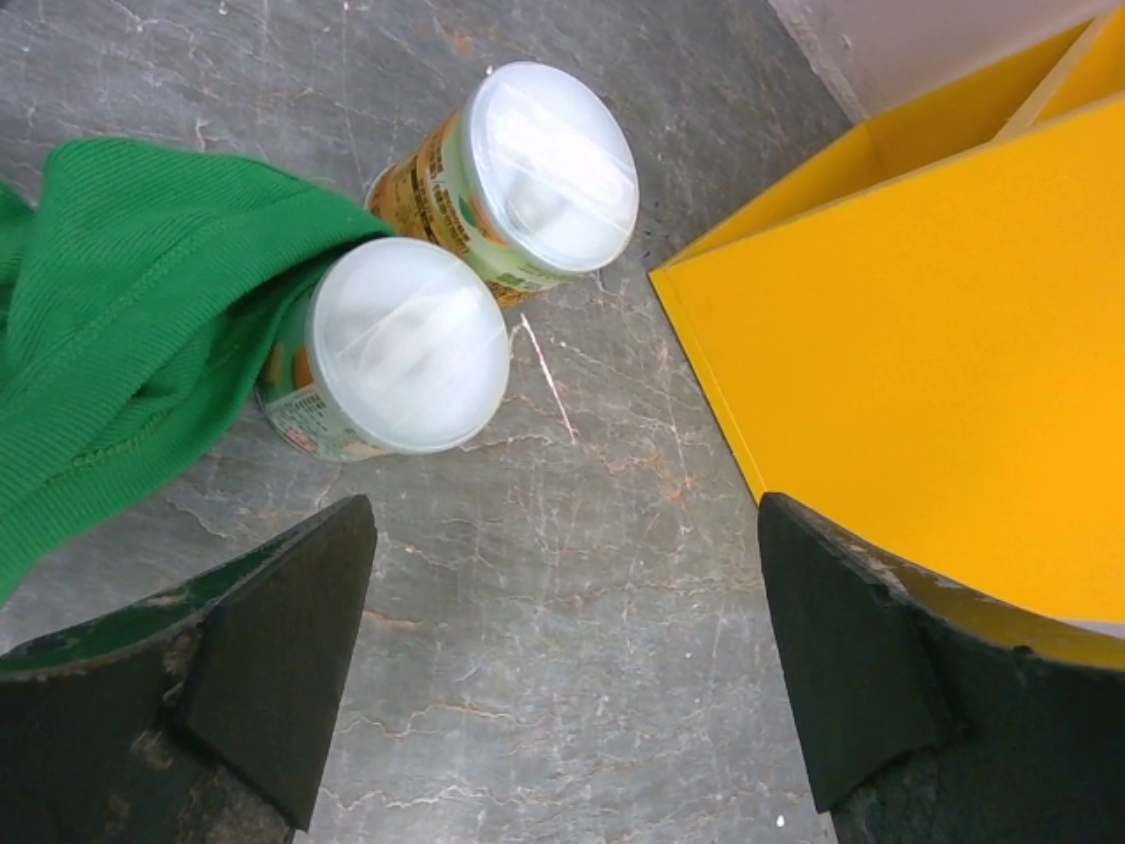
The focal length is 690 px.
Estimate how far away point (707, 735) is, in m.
0.380
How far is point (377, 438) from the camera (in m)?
0.202
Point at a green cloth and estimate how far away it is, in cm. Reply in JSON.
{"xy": [153, 271], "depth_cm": 19.1}
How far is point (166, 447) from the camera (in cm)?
20.1
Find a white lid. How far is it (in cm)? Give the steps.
Position in the image: (549, 153)
Opposite edges: (508, 66), (596, 267)
Size in the image = √((596 - 508)² + (267 - 66)²) = 219 px
True size ≈ 7.3 cm
Depth = focal length · true size / size in the image = 690 · 7.3 / 219 = 23.0 cm
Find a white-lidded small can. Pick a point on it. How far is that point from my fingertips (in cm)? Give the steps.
Where the fingertips would meet: at (561, 509), depth ≈ 14.9 cm
White-lidded small can: at (521, 185), depth ≈ 22.9 cm
Forward = object depth - fingertip depth = 22.9 - 14.9 = 8.0 cm
Right of the fingertips ≈ -1.5 cm
Down from the fingertips ≈ -9.8 cm
Distance = √(forward² + right² + down²) = √(8.0² + (-1.5)² + (-9.8)²) = 12.7 cm
